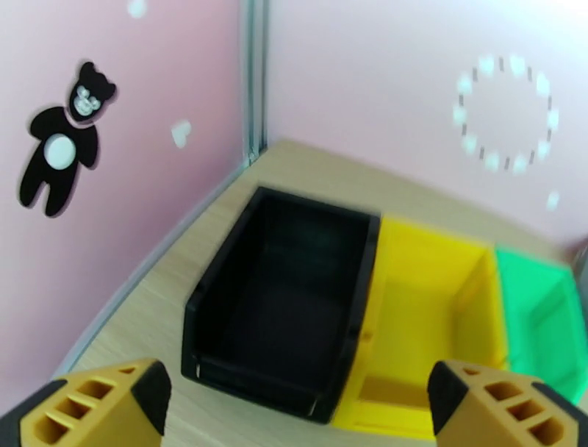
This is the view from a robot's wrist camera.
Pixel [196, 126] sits 386 mm from the camera.
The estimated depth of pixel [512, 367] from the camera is 168 mm.
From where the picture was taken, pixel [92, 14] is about 170 mm away.
